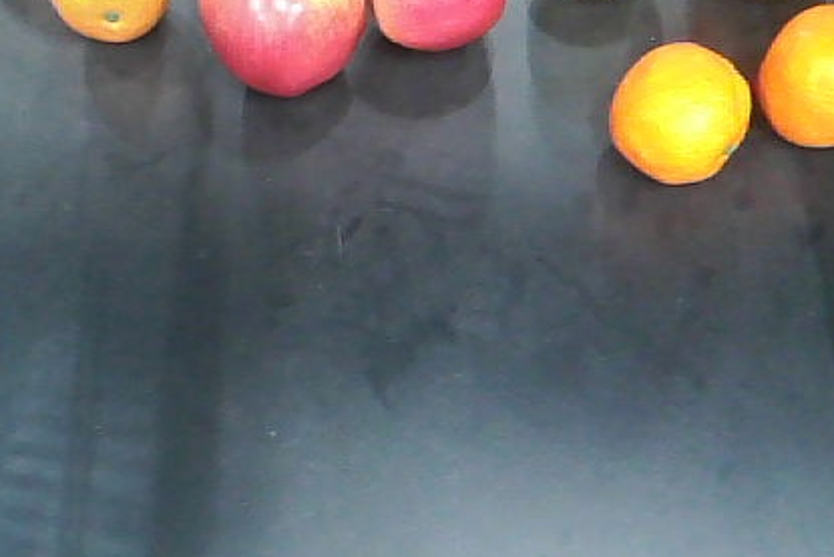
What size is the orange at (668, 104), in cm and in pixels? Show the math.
Real size ≈ 7.0 cm
Opposite edges: (626, 76), (735, 148)
Size in pixels = √((735 - 626)² + (148 - 76)²) = 131 px
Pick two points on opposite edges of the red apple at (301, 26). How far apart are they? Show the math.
Real size ≈ 9.1 cm
Opposite edges: (203, 26), (364, 26)
Size in pixels = 364 - 203 = 161 px
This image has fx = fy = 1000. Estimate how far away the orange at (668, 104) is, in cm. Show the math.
Depth = focal length · real size / size in pixels = 1000 · 7.0 / 131 = 53.4 cm
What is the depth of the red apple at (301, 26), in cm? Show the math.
Depth = focal length · real size / size in pixels = 1000 · 9.1 / 161 = 56.5 cm
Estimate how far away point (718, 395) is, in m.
0.53
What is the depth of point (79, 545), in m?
0.50
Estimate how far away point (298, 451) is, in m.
0.52
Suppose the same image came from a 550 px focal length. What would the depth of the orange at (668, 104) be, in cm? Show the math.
Depth = focal length · real size / size in pixels = 550 · 7.0 / 131 = 29.4 cm
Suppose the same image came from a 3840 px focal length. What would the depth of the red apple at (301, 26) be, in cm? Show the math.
Depth = focal length · real size / size in pixels = 3840 · 9.1 / 161 = 217.0 cm
